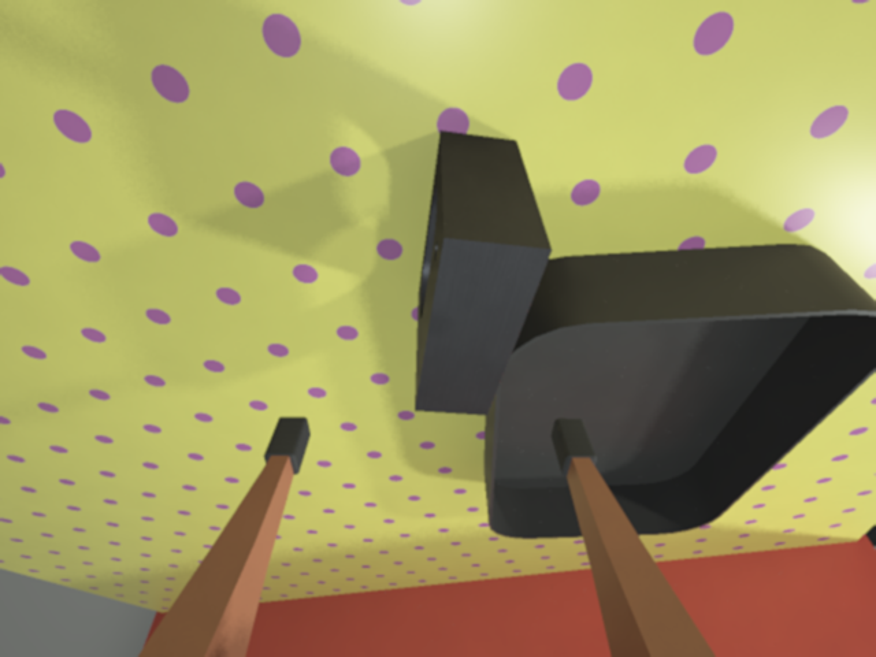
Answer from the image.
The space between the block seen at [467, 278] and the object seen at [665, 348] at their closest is 0.8cm.
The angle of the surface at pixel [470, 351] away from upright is 90°.
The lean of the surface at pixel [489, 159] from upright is 0°.
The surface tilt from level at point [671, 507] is 90°.
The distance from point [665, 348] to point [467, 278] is 17.4cm.
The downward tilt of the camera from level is 44°.
